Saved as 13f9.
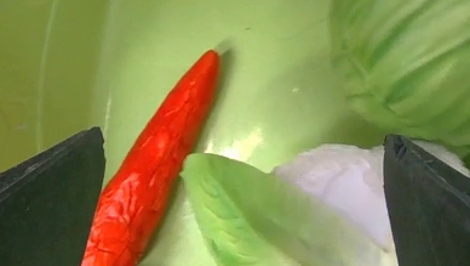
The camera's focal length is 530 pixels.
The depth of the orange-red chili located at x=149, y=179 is 0.278 m.
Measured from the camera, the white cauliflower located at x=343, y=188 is 0.183 m away.
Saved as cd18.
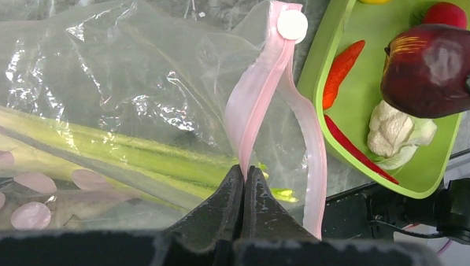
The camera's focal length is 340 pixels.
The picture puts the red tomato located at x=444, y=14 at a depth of 0.506 m.
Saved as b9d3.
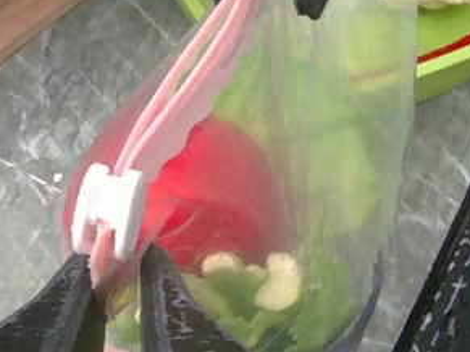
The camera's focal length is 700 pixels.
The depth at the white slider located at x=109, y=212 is 0.123 m.
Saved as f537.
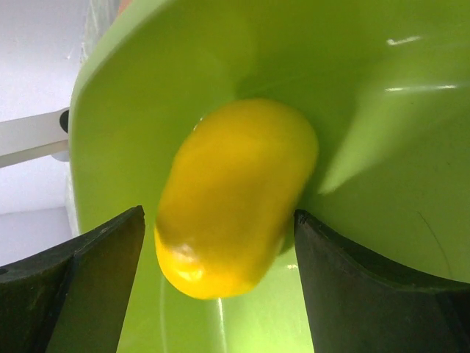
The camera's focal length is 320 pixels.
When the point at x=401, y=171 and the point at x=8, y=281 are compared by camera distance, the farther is the point at x=401, y=171.
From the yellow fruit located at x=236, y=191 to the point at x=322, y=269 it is 0.043 m.
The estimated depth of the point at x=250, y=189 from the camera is 0.126 m.
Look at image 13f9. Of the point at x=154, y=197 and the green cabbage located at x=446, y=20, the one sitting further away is the point at x=154, y=197.
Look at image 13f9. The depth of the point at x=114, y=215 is 0.277 m.
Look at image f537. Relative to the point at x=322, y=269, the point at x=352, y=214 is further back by 0.028 m.
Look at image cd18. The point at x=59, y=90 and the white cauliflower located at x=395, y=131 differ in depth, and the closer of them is the point at x=59, y=90.
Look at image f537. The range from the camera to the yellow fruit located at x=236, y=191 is 0.127 m.
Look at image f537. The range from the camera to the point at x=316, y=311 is 0.110 m.
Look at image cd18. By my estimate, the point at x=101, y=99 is 0.342 m from the camera.
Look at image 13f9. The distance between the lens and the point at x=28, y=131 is 0.276 m.
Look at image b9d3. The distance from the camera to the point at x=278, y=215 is 0.192 m.
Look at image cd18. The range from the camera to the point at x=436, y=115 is 0.256 m.
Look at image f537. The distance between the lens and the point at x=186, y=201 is 0.133 m.
